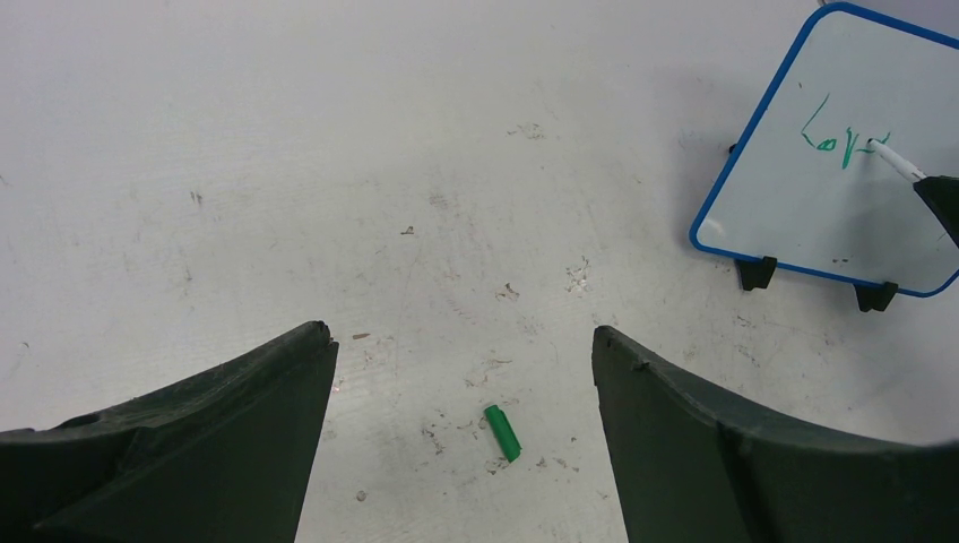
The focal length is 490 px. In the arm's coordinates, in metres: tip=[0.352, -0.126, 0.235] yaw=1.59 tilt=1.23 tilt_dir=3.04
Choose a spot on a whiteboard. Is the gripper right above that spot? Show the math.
Whiteboard: pixel (810, 204)
Spot straight below the gripper: (374, 396)
Offset right in the image ~ 0.359 m
Offset up in the image ~ 0.171 m
Image right, in the arm's axes = (cos(yaw), sin(yaw)) = (cos(1.59), sin(1.59)) = (-0.019, 1.000)
Image up, in the arm's axes = (-sin(yaw), cos(yaw)) = (-1.000, -0.019)
Move = offset right * image right + offset up * image up = 0.359 * (-0.019, 1.000) + 0.171 * (-1.000, -0.019) = (-0.178, 0.356) m
Target = tip + move = (0.352, -0.126) + (-0.178, 0.356) = (0.174, 0.230) m
Distance to move = sqrt((-0.178)**2 + 0.356**2) = 0.398 m
Lined up (within 0.02 m)? 0.398 >= 0.02, so no
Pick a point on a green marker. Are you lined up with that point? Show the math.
Green marker: pixel (494, 413)
Spot straight below the gripper: (374, 396)
Offset right in the image ~ 0.089 m
Offset up in the image ~ -0.011 m
Image right, in the arm's axes = (cos(yaw), sin(yaw)) = (cos(1.59), sin(1.59)) = (-0.019, 1.000)
Image up, in the arm's axes = (-sin(yaw), cos(yaw)) = (-1.000, -0.019)
Move = offset right * image right + offset up * image up = 0.089 * (-0.019, 1.000) + (-0.011) * (-1.000, -0.019) = (0.009, 0.089) m
Target = tip + move = (0.352, -0.126) + (0.009, 0.089) = (0.361, -0.037) m
Distance to move = sqrt(0.009**2 + 0.089**2) = 0.089 m
Lined up (within 0.02 m)? 0.089 >= 0.02, so no
